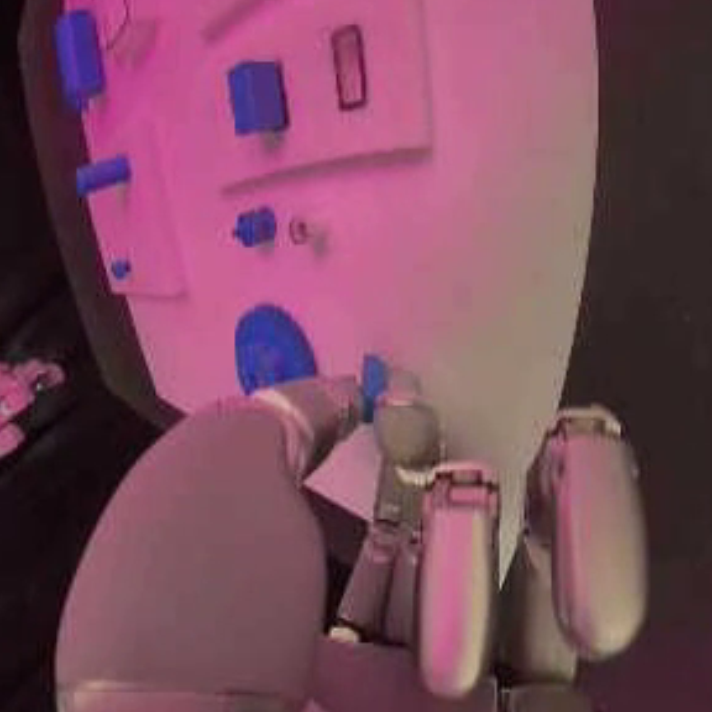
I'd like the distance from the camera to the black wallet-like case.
No black wallet-like case in view.
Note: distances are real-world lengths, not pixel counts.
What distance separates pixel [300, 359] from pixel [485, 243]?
99 millimetres.
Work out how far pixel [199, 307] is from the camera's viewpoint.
224 millimetres.
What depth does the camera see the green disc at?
No green disc in this image.
